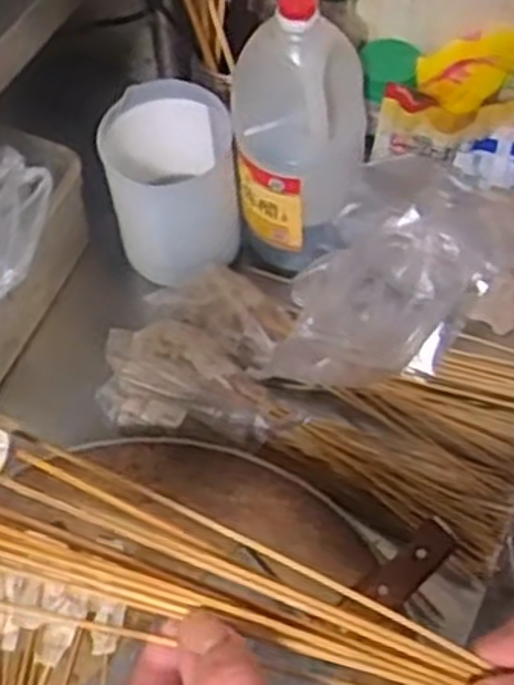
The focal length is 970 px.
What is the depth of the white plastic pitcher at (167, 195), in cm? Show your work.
Endpoints: (167, 79), (167, 286)
Physical span ≈ 19.5 cm
Apparent span = 286 - 79 = 207 px
Depth = focal length * physical span / apparent span = 970 * 19.5 / 207 = 91.4 cm
